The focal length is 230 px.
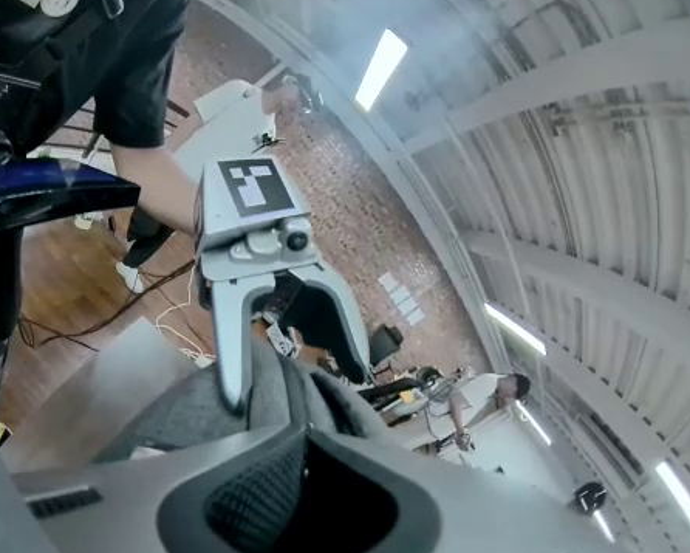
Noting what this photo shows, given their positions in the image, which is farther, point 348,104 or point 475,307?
point 475,307

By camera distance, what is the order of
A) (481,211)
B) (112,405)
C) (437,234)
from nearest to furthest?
(112,405) → (481,211) → (437,234)

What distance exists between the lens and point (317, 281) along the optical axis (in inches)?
7.92

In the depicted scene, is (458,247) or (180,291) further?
(458,247)

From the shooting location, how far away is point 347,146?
318.2 centimetres

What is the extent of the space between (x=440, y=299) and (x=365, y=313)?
1352mm

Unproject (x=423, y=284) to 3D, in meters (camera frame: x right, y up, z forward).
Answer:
(1.314, -0.114, 3.937)

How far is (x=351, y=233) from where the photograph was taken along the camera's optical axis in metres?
3.538

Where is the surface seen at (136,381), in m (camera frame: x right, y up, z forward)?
(-0.450, -0.221, 0.358)

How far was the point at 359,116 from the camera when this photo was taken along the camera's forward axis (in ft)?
9.901

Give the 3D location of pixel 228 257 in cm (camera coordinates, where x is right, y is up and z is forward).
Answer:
(-8.8, 1.6, 16.5)

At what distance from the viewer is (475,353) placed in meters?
4.584

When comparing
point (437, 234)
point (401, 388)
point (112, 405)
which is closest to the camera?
point (112, 405)

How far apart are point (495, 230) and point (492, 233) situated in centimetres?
8.2

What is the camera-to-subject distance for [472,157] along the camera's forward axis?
93.29 inches

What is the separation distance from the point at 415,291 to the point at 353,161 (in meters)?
2.257

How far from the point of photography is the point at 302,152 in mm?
3112

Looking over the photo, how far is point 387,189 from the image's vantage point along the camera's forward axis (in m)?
3.437

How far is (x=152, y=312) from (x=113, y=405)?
1.458m

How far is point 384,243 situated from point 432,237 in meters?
0.749

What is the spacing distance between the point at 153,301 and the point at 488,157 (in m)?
3.297

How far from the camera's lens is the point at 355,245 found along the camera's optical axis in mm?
3595
